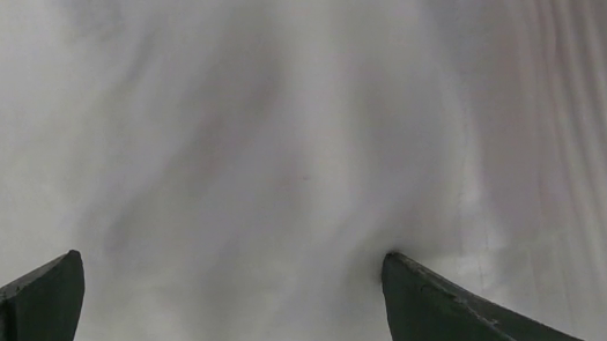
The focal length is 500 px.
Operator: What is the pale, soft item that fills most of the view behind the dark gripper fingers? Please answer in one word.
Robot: Cloth
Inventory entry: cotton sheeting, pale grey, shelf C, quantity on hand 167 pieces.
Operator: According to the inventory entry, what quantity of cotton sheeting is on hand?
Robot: 167 pieces
Operator: How distant is the cloth at x=241, y=296 from the gripper fingertips?
Robot: 16 mm.
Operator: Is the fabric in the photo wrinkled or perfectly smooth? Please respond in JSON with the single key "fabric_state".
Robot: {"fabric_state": "wrinkled"}
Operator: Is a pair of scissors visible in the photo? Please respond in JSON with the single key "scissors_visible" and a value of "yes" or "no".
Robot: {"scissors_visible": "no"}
